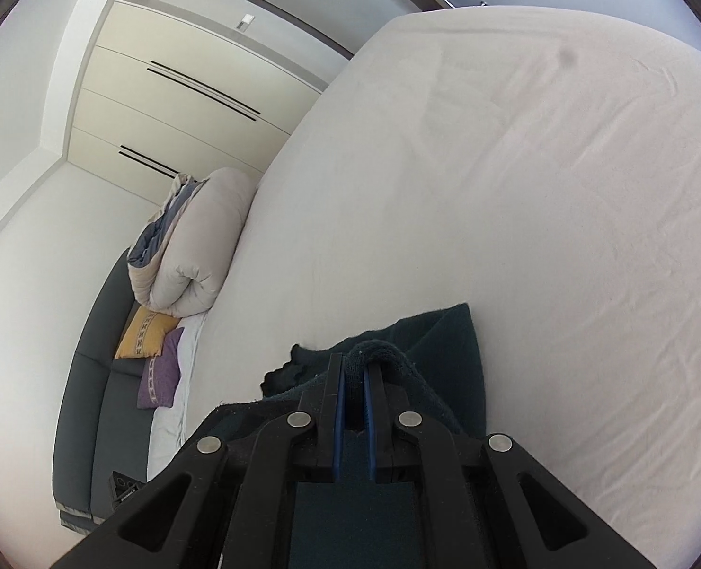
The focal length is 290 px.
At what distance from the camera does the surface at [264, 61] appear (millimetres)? 1515mm or so.
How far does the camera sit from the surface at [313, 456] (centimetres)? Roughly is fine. It's about 7cm away.
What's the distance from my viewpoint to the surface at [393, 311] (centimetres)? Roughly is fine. I'd say 27cm.
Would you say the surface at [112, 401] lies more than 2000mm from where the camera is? no
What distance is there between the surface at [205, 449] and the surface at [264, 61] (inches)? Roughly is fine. It comes to 87in.
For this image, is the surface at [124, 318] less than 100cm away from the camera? no
